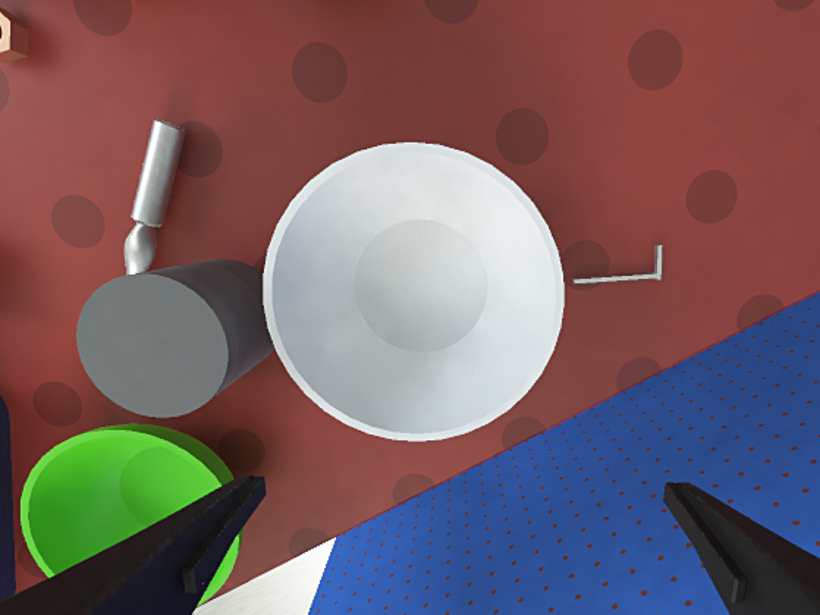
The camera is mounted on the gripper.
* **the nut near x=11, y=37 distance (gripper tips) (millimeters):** 227
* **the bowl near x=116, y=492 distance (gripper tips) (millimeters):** 189
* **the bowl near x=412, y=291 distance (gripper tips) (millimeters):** 102
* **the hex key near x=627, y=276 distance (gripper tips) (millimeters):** 125
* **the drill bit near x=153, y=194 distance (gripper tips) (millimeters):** 165
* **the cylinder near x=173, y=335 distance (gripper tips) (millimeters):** 105
